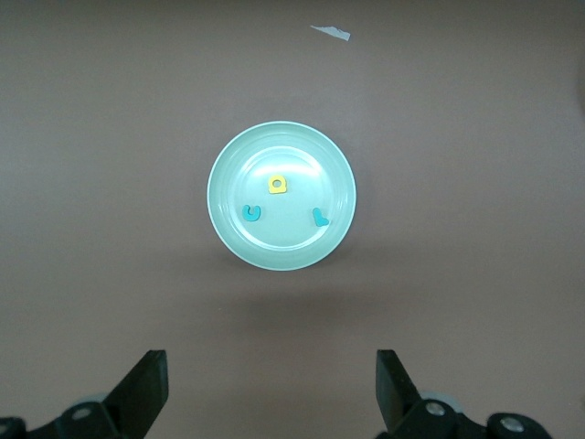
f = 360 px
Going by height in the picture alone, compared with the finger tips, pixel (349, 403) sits lower.
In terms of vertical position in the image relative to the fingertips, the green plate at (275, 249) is further up.
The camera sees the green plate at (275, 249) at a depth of 49.1cm.
